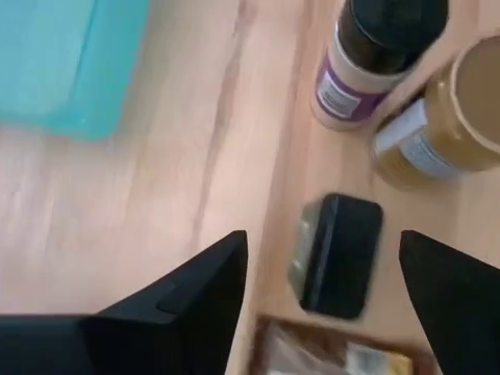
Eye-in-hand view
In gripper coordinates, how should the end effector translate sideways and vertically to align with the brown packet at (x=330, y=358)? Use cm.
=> To line the gripper up with the brown packet at (x=330, y=358) in its own frame, it should move 1.6 centimeters to the right and 12.5 centimeters down.
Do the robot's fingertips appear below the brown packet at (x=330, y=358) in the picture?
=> No.
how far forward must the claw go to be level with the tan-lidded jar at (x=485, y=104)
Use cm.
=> 4.9 centimeters forward.
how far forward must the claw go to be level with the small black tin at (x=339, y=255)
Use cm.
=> 3.9 centimeters forward.
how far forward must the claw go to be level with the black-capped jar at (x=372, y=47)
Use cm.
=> 5.8 centimeters forward.
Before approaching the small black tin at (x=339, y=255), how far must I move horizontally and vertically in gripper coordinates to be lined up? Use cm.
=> In gripper coordinates, pointing the fingers straight at the small black tin at (x=339, y=255) calls for a shift of 1.2 centimeters to the right and 2.6 centimeters down.
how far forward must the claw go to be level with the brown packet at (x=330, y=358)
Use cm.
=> 7.4 centimeters forward.
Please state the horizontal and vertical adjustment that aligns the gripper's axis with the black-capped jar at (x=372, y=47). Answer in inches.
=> You'd move 1.0 inches to the right and 2.5 inches up.
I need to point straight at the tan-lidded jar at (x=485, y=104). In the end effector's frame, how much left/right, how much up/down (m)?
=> To line the gripper up with the tan-lidded jar at (x=485, y=104) in its own frame, it should move 0.072 meters to the right and 0.041 meters up.
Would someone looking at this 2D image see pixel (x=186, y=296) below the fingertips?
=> Yes.
